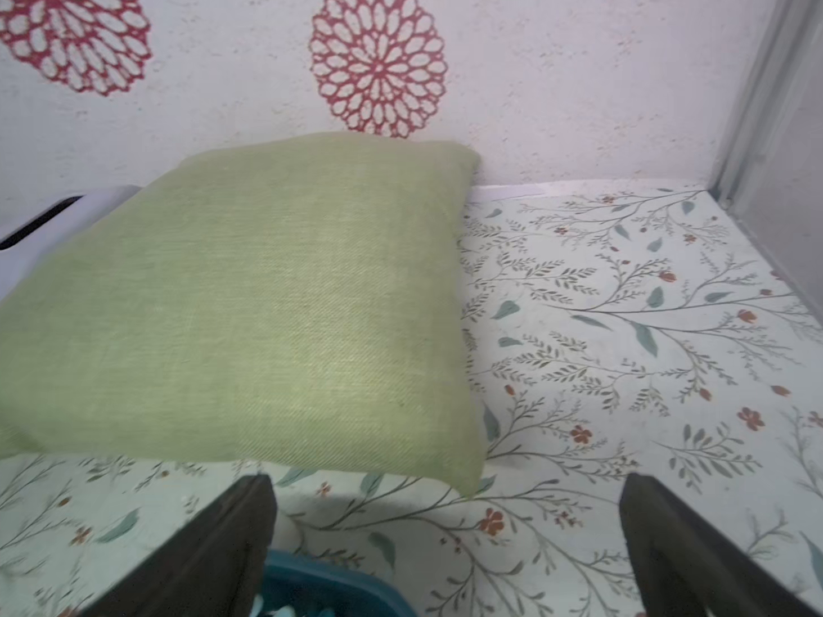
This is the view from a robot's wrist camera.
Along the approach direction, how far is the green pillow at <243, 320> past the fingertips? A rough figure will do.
Around 14 centimetres to go.
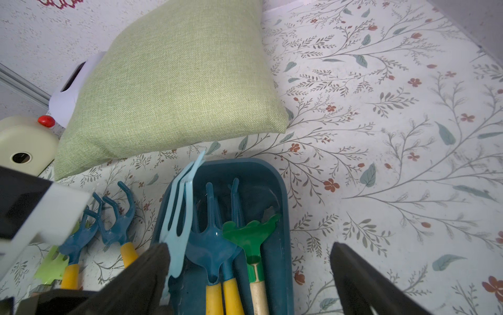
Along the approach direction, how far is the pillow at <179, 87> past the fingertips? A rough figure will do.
Around 20 centimetres to go.
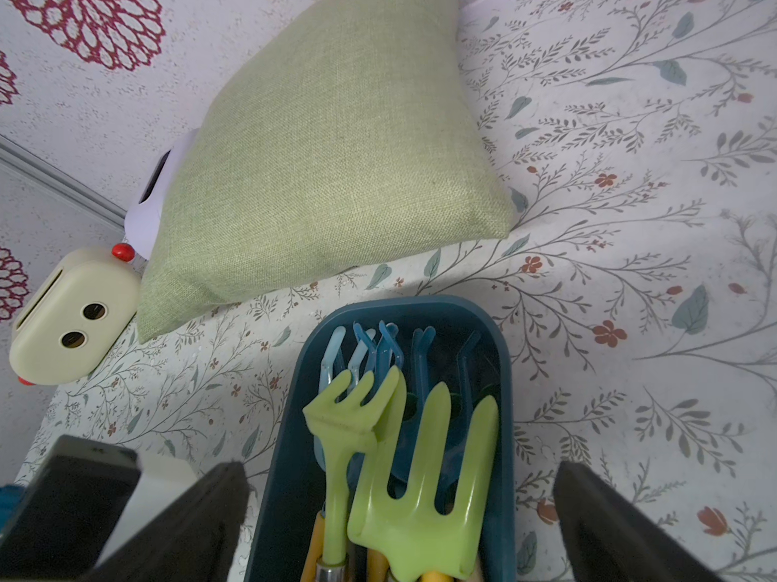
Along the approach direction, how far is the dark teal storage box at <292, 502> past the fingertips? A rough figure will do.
Around 9 centimetres to go.
